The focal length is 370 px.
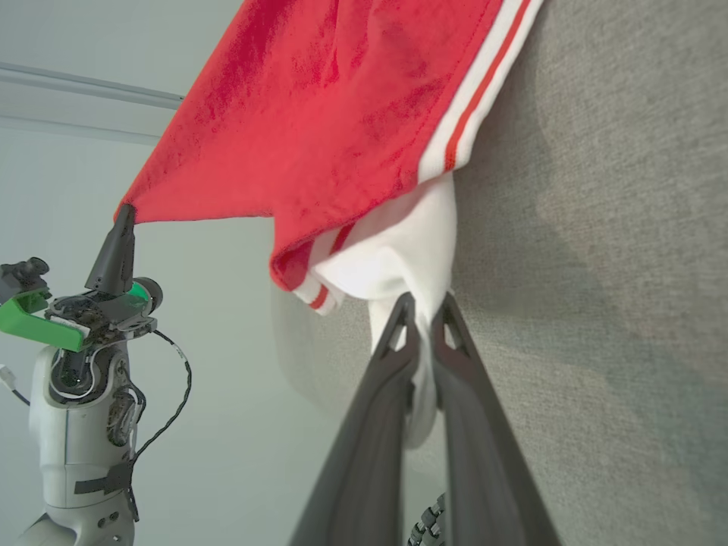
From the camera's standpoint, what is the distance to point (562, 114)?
0.11 metres

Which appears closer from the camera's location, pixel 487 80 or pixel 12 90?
pixel 487 80

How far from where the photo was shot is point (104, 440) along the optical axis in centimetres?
38.4

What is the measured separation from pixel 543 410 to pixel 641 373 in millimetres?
40

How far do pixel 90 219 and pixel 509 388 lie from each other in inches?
42.08

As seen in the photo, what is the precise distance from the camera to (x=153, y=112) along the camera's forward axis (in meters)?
1.02

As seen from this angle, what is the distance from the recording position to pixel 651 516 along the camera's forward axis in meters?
0.10

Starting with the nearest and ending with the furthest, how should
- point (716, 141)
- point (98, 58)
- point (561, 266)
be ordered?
1. point (716, 141)
2. point (561, 266)
3. point (98, 58)

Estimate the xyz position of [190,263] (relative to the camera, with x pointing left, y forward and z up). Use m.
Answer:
(0.434, 1.008, 0.024)

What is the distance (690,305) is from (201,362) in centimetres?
104.3

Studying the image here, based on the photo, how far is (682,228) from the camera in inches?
3.22

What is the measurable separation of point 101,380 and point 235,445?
609mm

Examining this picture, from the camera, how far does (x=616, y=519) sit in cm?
10.8

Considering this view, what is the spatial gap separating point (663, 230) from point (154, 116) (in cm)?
118.8

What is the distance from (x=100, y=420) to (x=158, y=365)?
59.9 centimetres

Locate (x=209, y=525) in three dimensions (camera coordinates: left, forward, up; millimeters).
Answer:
(341, 868, -563)

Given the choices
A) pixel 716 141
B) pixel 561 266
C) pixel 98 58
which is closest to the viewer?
pixel 716 141

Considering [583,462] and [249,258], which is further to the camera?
[249,258]

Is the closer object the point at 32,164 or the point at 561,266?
the point at 561,266

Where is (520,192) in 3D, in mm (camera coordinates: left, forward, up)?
(-54, 124, 28)

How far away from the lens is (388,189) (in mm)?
135

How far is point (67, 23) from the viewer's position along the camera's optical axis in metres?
0.78

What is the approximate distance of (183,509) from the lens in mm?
847
